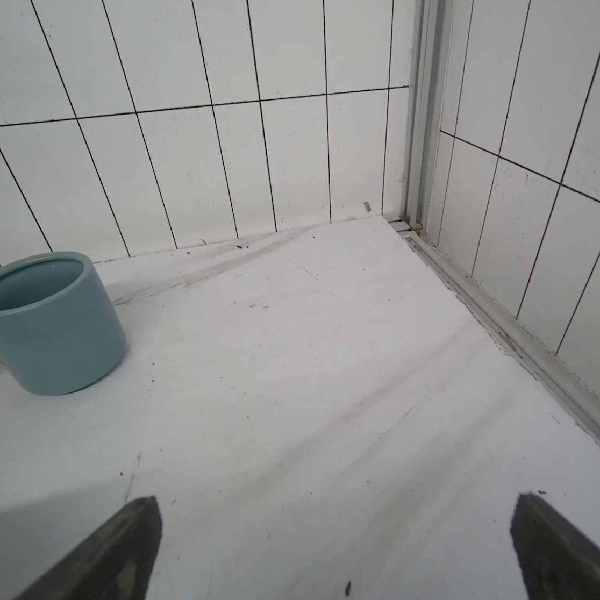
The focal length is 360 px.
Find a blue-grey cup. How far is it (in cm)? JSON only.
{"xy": [36, 307], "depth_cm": 22.0}
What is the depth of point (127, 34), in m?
0.342
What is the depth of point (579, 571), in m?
0.072
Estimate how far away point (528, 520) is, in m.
0.089
